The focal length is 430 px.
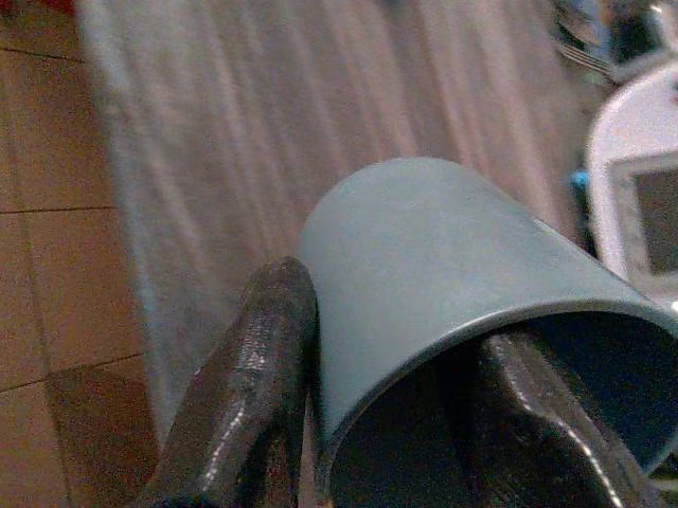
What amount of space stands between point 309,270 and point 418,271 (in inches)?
1.14

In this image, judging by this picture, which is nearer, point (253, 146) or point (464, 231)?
point (464, 231)

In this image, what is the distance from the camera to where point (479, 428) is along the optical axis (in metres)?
0.065

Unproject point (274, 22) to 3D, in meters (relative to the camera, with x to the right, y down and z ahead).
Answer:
(-0.028, -0.098, 0.182)

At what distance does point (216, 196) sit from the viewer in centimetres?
15.9

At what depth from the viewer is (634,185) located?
14.66 inches

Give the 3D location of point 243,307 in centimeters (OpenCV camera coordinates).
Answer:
(-1.6, 1.0, 7.1)

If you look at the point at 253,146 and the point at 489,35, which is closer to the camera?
the point at 253,146

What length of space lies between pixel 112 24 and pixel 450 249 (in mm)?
142

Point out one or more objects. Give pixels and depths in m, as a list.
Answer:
- grey-blue cup [445,274]: 0.066 m

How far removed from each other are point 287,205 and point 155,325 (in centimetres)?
7.0

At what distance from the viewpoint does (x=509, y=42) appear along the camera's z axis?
0.328 metres

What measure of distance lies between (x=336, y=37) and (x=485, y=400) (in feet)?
0.632

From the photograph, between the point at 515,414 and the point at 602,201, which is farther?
the point at 602,201

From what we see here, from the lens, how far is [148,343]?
14.2 centimetres

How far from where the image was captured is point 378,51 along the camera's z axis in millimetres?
224

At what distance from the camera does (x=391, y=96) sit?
228 mm

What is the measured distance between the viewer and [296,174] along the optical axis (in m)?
0.183
